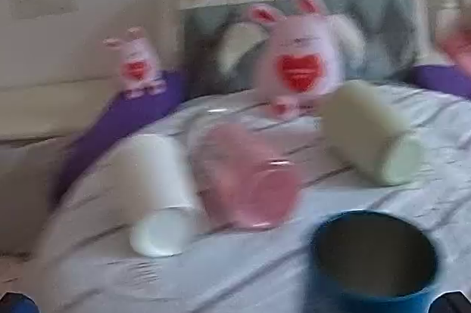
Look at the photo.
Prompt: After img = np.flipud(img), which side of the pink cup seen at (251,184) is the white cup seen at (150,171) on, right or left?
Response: left

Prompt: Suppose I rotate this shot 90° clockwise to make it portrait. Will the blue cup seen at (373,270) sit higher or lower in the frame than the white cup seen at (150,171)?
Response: lower

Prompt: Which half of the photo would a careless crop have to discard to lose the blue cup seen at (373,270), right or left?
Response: right

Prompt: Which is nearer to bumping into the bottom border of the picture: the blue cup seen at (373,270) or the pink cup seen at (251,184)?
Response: the blue cup

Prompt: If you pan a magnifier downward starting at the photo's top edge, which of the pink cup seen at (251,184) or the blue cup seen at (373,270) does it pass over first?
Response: the pink cup

